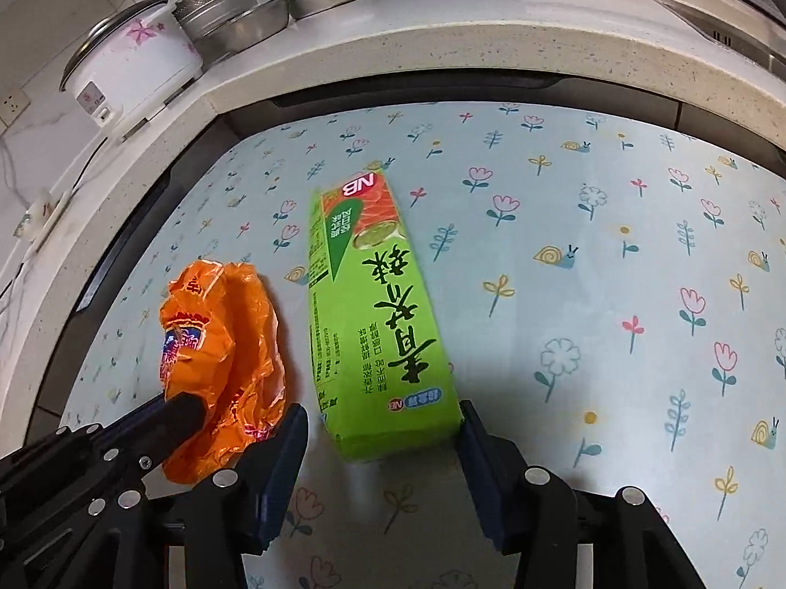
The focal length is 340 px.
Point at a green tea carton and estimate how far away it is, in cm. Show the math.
Pixel: (378, 332)
Endpoints: (310, 336), (430, 299)
Apparent size = √((430 − 310)² + (336 − 299)²) = 126 px
True size ≈ 5.2 cm
Distance = focal length × true size ÷ apparent size = 340 × 5.2 ÷ 126 = 14.0 cm
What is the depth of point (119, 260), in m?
0.293
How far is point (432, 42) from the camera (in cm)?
19.2
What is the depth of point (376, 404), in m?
0.115
